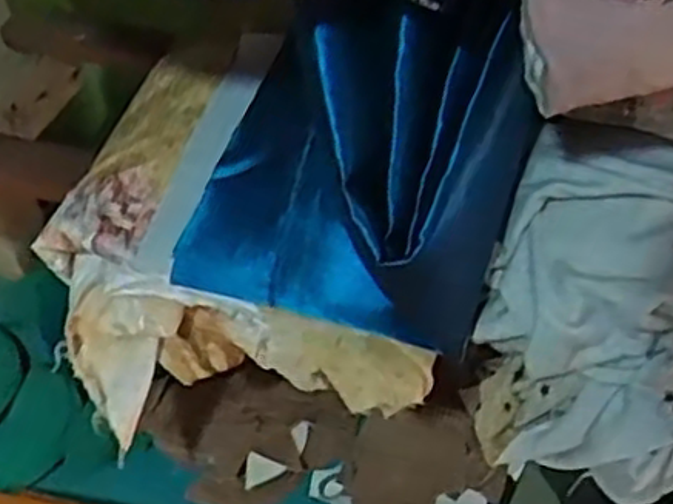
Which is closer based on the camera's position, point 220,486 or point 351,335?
point 351,335

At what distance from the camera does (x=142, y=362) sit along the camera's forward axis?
1.948ft

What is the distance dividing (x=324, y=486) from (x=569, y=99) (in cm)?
47.3

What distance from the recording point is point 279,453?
2.561 ft

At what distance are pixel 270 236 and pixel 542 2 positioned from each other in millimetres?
231

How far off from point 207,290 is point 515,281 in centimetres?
17.7

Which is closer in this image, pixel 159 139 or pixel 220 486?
pixel 159 139

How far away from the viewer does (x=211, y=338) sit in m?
0.604

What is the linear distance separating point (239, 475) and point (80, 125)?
0.495 m

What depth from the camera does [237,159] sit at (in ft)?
1.901

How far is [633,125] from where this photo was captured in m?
0.494

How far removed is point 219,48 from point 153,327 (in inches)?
8.06

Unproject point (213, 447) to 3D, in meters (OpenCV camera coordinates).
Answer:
(-0.101, 0.162, 0.778)

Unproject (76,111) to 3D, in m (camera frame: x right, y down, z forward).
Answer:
(-0.294, -0.158, 1.075)

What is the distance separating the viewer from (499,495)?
736 millimetres

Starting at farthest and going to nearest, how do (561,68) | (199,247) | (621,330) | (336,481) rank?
(336,481) > (199,247) > (621,330) > (561,68)

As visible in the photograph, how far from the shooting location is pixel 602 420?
1.719 feet

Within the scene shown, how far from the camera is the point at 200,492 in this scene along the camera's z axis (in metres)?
0.771

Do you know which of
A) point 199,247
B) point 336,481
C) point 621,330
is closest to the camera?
point 621,330

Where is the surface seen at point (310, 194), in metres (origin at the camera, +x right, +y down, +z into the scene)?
(-0.015, -0.033, 0.549)

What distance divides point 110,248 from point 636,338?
30.5 centimetres

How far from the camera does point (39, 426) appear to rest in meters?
0.794

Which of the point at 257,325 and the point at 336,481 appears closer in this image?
the point at 257,325
